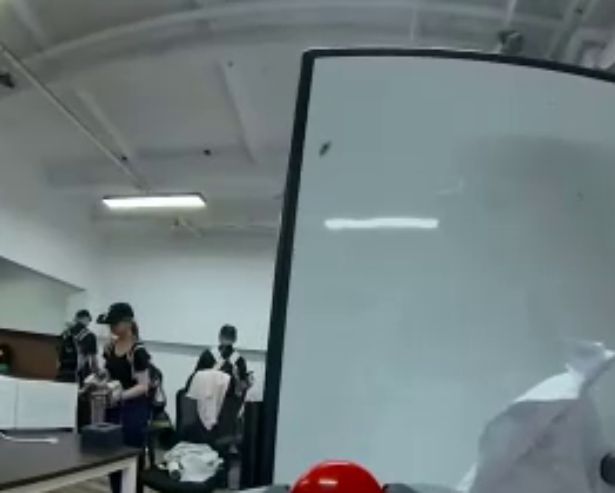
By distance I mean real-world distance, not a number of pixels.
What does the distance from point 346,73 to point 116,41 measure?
2904mm

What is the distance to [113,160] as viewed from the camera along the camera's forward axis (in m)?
3.663

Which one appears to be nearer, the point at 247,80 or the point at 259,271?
the point at 247,80

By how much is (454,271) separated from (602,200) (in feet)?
0.863

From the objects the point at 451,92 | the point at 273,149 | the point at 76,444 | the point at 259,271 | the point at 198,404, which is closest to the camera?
the point at 451,92

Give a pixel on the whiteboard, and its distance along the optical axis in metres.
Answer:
(524, 261), 0.414 metres

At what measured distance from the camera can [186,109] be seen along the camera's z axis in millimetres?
3336

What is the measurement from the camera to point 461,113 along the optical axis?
51.5 centimetres

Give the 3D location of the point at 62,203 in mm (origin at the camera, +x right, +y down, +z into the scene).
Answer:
(-3307, -688, 4411)

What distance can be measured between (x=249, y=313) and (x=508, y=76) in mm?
4075

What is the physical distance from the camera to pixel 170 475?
2063 millimetres

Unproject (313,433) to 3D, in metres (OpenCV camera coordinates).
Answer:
(0.005, 0.224, 0.386)

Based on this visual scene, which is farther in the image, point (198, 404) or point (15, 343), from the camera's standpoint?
point (15, 343)

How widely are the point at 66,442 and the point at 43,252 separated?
360.2cm

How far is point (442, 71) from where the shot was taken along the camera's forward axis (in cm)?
55.1

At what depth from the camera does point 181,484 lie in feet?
6.592

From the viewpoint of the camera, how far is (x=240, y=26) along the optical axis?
97.03 inches

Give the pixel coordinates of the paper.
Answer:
(545, 437)

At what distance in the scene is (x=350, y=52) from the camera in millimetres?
598
